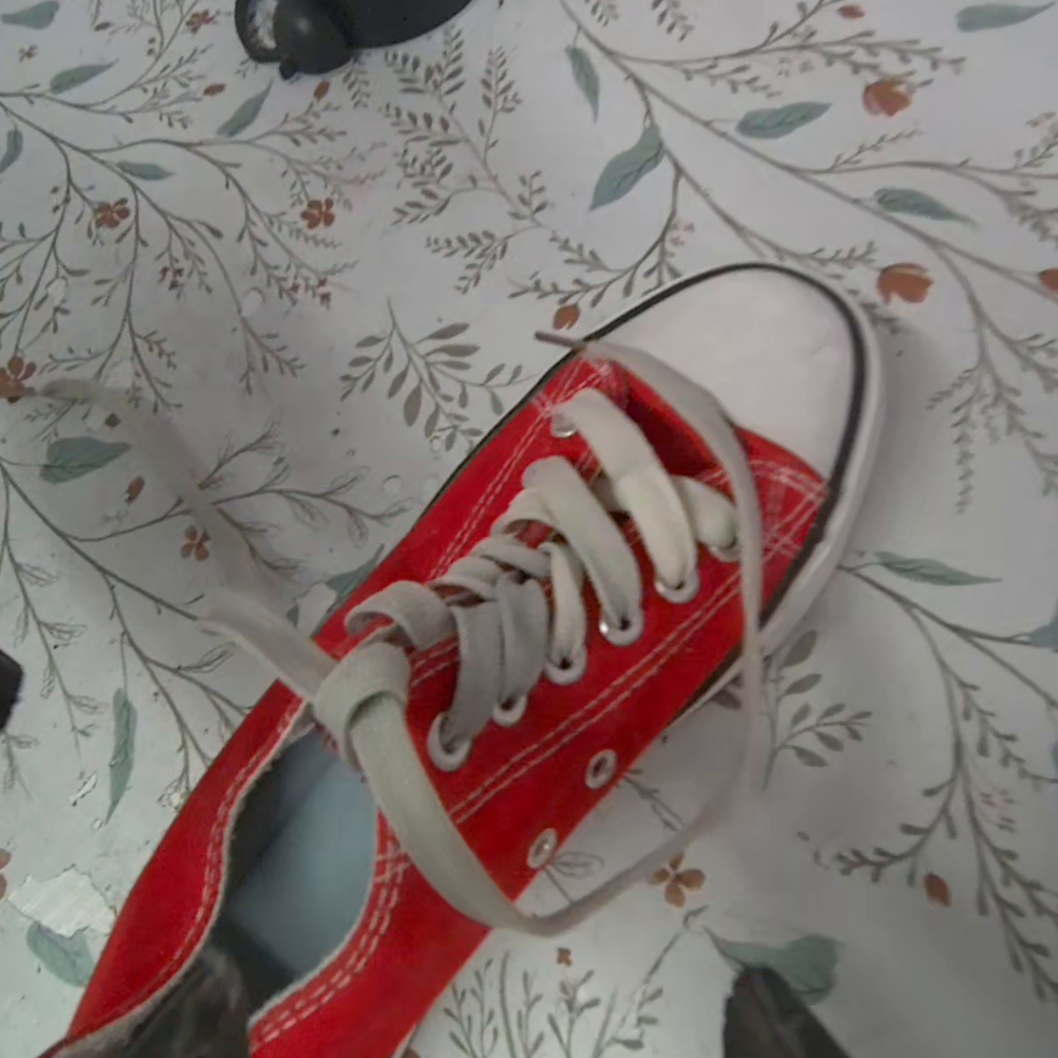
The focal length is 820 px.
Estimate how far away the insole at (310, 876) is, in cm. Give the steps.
Actual span ≈ 2.7 cm
Edges: (232, 859), (368, 889)
Span in the image = √((368 - 232)² + (889 - 859)²) = 139 px
Depth = focal length · actual span / span in the image = 820 · 2.7 / 139 = 15.9 cm
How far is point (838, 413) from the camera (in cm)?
19.0
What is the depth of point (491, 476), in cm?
19.2
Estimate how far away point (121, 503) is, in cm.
27.0
